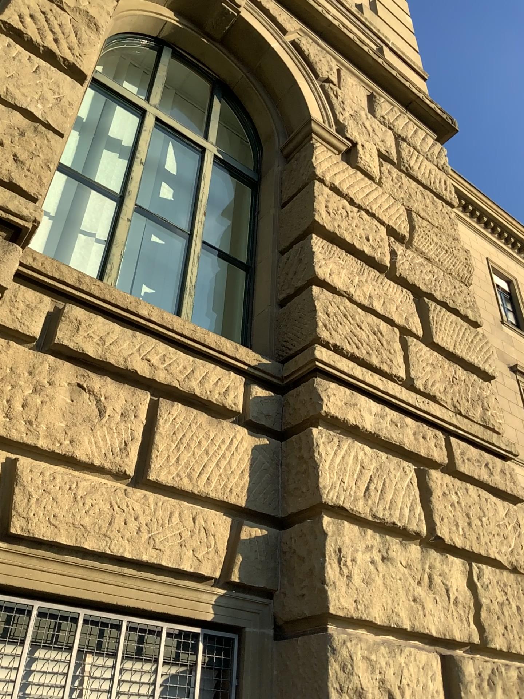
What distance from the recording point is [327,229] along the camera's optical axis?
4.12 metres

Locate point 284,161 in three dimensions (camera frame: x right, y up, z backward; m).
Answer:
(0.19, 1.51, -4.84)

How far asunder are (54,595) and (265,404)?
1505mm

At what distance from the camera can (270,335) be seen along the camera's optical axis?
12.7ft

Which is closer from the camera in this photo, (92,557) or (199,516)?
(92,557)

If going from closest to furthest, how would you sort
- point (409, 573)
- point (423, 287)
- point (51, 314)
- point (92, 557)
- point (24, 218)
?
point (92, 557), point (24, 218), point (51, 314), point (409, 573), point (423, 287)

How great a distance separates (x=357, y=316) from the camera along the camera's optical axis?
3857mm

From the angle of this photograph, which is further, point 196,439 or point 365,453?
point 365,453

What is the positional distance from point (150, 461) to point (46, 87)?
1.99 meters

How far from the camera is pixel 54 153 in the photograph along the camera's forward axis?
112 inches

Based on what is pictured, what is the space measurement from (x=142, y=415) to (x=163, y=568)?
0.72 m

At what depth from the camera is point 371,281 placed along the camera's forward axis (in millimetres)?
4195

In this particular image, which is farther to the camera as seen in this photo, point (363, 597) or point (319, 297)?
point (319, 297)

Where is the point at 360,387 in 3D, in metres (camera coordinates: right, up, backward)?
(0.60, -0.28, -3.52)

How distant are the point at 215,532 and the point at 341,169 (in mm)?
3129

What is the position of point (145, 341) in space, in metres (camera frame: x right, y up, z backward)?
(-0.60, 0.01, -3.02)

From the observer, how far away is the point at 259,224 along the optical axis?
4.65m

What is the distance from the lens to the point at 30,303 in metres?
2.73

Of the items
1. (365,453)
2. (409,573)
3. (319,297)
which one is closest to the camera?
(409,573)

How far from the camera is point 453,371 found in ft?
14.0

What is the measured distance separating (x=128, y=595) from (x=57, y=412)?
0.84 metres

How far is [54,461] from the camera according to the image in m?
2.48

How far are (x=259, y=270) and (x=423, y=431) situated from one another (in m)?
1.66
